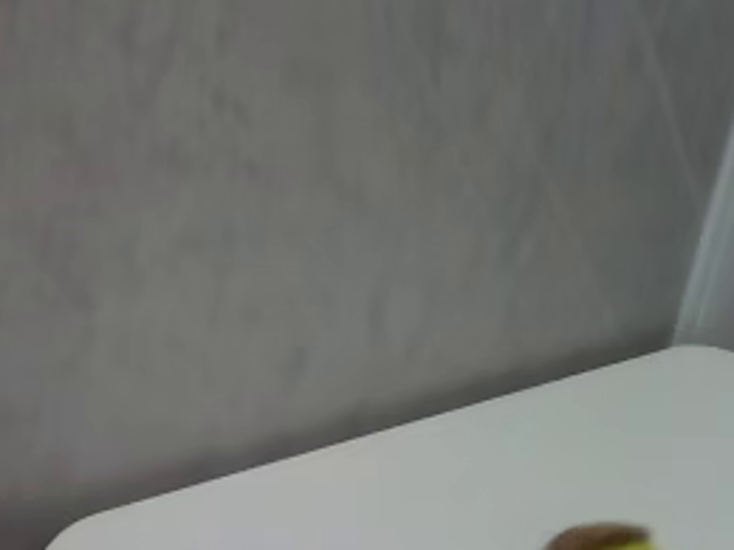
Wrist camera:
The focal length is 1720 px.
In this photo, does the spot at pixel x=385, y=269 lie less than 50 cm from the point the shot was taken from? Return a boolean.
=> False
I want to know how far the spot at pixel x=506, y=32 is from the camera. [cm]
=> Roughly 62.7 cm
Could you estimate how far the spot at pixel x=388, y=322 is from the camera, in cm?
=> Roughly 65.6 cm
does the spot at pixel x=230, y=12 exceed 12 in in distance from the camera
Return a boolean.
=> True
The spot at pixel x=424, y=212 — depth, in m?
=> Roughly 0.642 m
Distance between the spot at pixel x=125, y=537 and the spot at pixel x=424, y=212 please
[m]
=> Roughly 0.169 m
